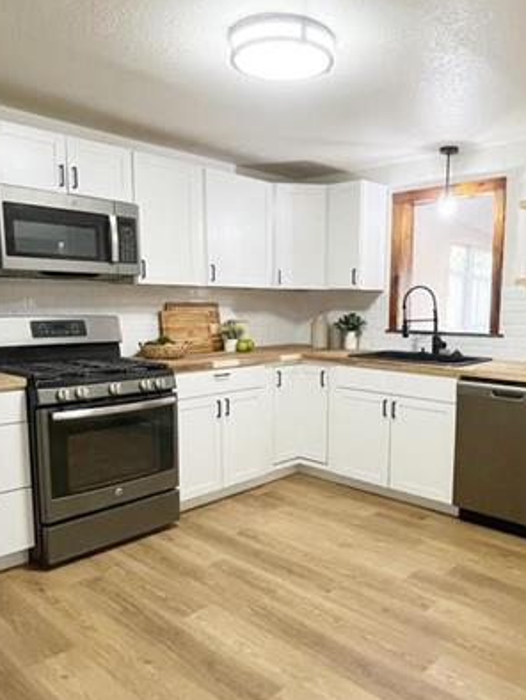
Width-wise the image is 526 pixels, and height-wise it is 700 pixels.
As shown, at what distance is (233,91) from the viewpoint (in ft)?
9.96

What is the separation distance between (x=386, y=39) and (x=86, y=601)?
8.93ft

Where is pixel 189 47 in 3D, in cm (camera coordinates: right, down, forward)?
(-29, -127, 255)

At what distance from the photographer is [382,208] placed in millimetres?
4440

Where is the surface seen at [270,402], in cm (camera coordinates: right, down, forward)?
(8, 39, 410)

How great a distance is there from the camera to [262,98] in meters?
3.12

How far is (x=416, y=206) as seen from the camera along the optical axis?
14.5 feet

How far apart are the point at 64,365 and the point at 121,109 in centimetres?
149

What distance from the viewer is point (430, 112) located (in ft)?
10.6

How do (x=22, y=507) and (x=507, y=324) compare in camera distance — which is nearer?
(x=22, y=507)

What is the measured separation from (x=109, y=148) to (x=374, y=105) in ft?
5.09

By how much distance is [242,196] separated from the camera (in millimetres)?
4245

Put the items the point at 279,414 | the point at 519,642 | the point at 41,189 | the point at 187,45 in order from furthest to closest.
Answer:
the point at 279,414
the point at 41,189
the point at 187,45
the point at 519,642

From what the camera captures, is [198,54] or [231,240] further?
[231,240]

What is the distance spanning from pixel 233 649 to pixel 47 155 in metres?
2.66

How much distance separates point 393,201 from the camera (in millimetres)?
4493

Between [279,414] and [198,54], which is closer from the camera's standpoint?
[198,54]

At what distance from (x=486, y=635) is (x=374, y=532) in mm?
1113

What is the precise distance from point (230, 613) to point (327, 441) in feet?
6.10

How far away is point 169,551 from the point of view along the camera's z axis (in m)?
3.10

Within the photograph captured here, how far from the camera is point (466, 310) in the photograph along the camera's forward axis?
4.12 meters

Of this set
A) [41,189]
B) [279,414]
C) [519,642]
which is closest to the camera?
[519,642]

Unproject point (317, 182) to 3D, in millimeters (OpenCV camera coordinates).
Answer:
(500, -1435, 5037)
